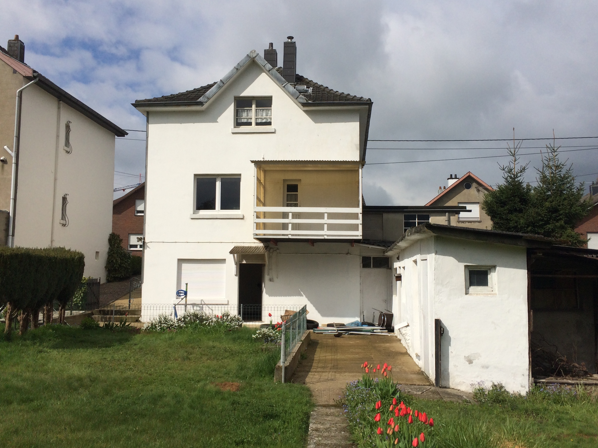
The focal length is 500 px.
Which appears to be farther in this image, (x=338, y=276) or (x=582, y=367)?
(x=338, y=276)

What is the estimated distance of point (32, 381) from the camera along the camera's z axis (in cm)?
903

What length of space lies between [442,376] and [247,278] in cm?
1133

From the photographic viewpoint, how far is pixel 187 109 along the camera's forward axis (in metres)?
18.2

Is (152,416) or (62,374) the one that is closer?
(152,416)

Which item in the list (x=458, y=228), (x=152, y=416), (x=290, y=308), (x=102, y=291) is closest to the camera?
(x=152, y=416)

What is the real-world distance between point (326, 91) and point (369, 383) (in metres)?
13.5

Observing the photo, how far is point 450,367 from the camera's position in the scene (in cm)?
964

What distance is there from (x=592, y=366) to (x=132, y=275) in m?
22.0

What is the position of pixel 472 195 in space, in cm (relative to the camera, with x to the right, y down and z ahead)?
(1285, -209, 3660)

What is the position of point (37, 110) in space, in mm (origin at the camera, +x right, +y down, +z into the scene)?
(-10262, -4472, 19744)

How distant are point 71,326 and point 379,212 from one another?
39.8ft

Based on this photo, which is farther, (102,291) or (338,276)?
(102,291)

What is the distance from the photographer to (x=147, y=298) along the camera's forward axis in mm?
17734

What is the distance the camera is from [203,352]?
12.4 meters

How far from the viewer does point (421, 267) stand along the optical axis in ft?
36.7

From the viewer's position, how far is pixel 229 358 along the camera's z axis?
38.2ft

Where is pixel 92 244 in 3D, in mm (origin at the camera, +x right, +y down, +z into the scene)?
(-9912, 996, 24140)

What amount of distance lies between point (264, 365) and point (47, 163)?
1491 cm

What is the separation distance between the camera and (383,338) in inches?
633

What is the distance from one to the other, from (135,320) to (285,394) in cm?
1075

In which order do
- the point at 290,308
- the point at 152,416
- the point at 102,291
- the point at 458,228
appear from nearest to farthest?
1. the point at 152,416
2. the point at 458,228
3. the point at 290,308
4. the point at 102,291

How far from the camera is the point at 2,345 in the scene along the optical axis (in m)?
11.8
